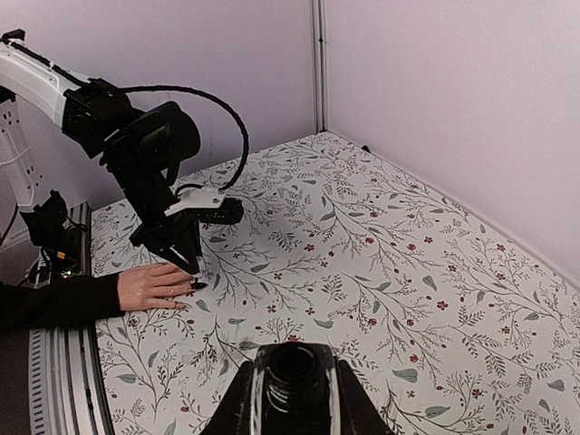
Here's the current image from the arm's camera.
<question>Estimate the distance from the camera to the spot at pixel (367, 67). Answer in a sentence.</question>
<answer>The spot at pixel (367, 67) is at a depth of 69.5 cm.</answer>
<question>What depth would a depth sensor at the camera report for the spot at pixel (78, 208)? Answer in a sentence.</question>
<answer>The camera sees the spot at pixel (78, 208) at a depth of 67.4 cm.</answer>
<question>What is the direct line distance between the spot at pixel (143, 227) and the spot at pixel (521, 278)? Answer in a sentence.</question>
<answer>As the crow flies, the spot at pixel (143, 227) to the spot at pixel (521, 278) is 58.6 cm.</answer>
